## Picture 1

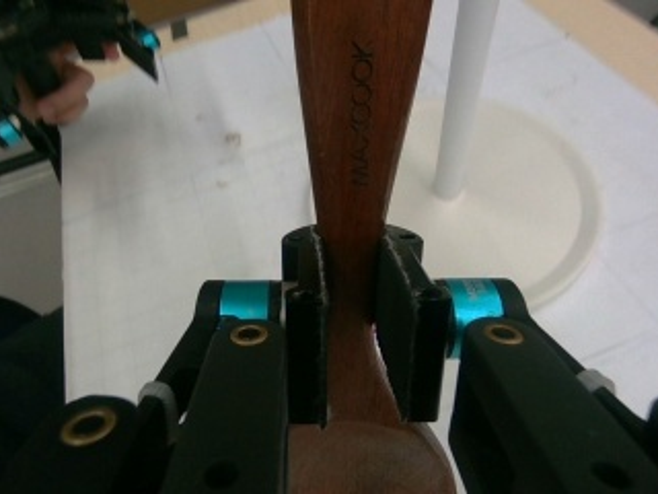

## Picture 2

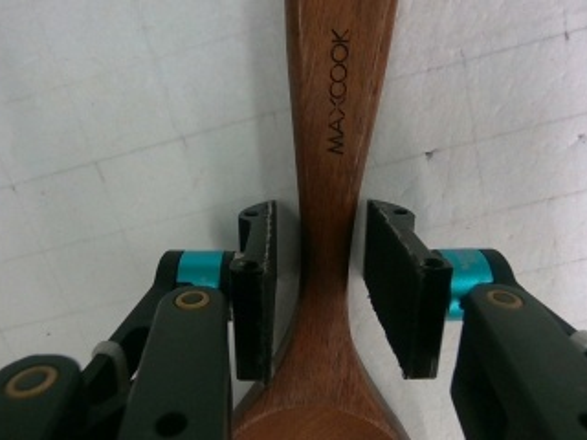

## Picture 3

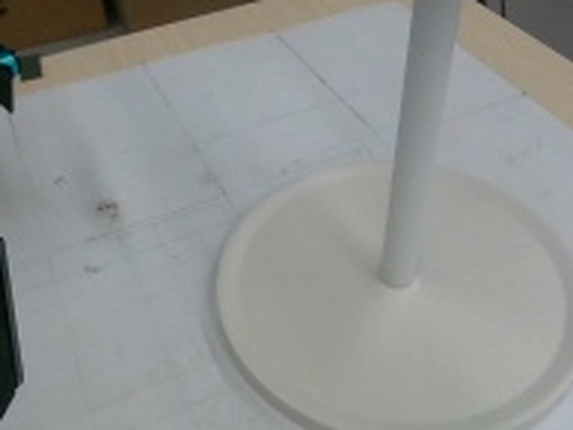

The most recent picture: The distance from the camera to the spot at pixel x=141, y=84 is 21.6 in.
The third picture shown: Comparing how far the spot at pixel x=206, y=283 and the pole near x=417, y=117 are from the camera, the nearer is the pole near x=417, y=117.
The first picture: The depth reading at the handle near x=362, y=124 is 2.8 in.
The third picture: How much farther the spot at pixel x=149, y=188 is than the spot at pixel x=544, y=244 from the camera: 2.6 in.
